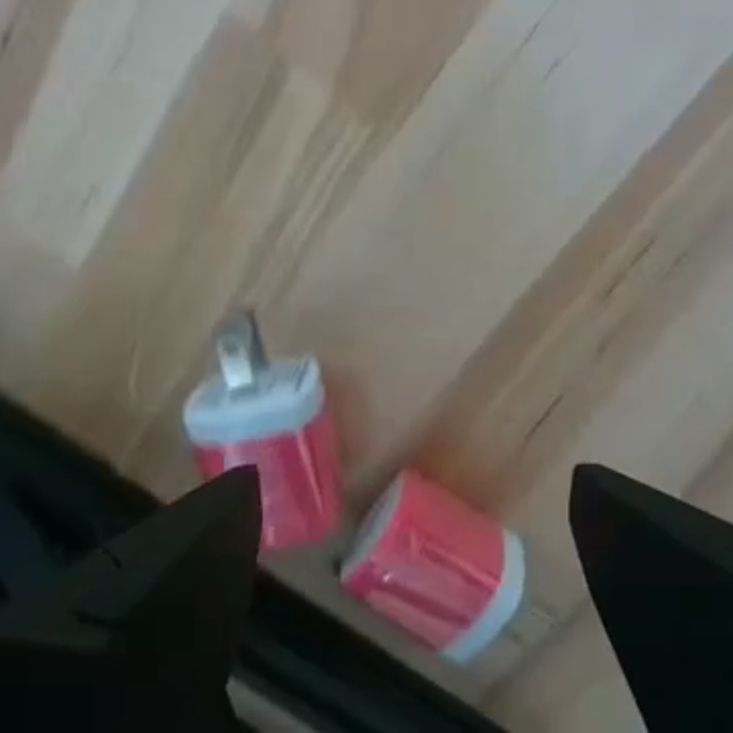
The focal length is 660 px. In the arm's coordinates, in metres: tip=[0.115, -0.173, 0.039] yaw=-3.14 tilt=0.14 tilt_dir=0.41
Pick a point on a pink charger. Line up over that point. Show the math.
Pink charger: pixel (432, 569)
Where the gripper would land: (430, 372)
Offset right in the picture ≈ 0.002 m
Offset up in the picture ≈ -0.039 m
Picture right, in the arm's axes = (cos(yaw), sin(yaw)) = (cos(-3.14), sin(-3.14)) = (-1.000, -0.002)
Picture up, in the arm's axes = (-sin(yaw), cos(yaw)) = (0.002, -1.000)
Move = offset right * picture right + offset up * picture up = 0.002 * (-1.000, -0.002) + (-0.039) * (0.002, -1.000) = (-0.002, 0.039) m
Target = tip + move = (0.115, -0.173) + (-0.002, 0.039) = (0.113, -0.134) m
Distance to move = sqrt((-0.002)^2 + 0.039^2) = 0.039 m
Lined up already (within 0.02 m)? 0.039 >= 0.02, so no
